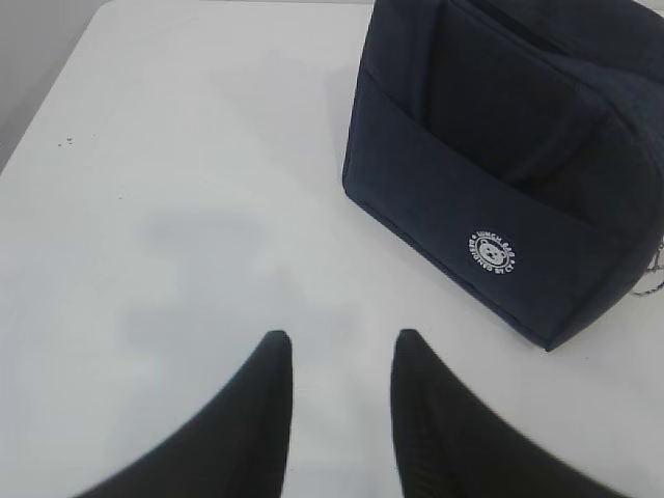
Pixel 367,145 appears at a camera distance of 36 cm.
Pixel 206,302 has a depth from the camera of 36 cm.
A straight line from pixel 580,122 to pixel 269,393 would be 22 cm long.
